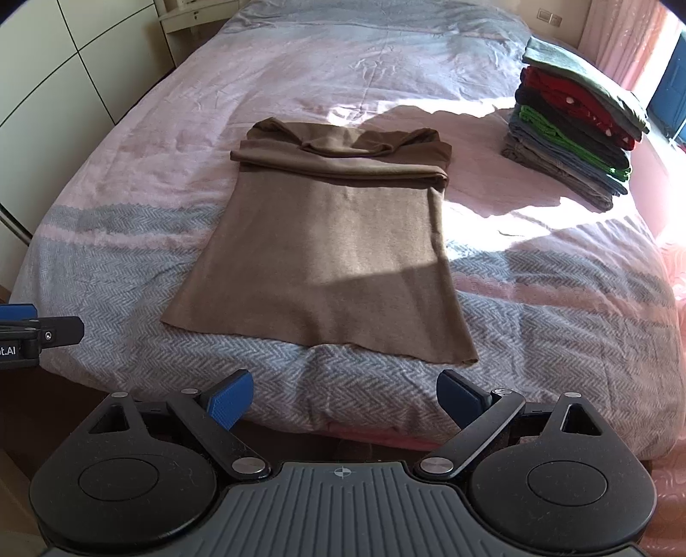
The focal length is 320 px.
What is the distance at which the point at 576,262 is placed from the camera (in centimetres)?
43.3

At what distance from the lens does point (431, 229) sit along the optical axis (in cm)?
47.8

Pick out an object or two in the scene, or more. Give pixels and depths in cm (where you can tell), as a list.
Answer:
- pink curtain [621,34]
- brown garment [325,248]: 45.2 cm

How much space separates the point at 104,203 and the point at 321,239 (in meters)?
0.50

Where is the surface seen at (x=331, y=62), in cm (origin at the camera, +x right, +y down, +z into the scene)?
(-3.5, -68.6, 75.4)

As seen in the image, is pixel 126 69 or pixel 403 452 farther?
pixel 126 69

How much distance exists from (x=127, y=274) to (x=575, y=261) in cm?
75.4

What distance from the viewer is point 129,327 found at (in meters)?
0.40

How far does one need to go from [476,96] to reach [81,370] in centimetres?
108.0

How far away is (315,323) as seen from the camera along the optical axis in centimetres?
37.1

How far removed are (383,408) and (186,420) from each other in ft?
0.92

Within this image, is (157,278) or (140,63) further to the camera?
(140,63)

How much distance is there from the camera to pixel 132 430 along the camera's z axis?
62mm

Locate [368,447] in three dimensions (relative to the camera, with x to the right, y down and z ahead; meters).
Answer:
(0.030, 0.179, 0.350)

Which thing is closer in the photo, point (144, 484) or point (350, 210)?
point (144, 484)

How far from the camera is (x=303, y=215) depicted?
48.7cm

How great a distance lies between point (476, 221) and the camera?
496 mm

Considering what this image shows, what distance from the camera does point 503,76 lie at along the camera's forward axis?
74.4 cm
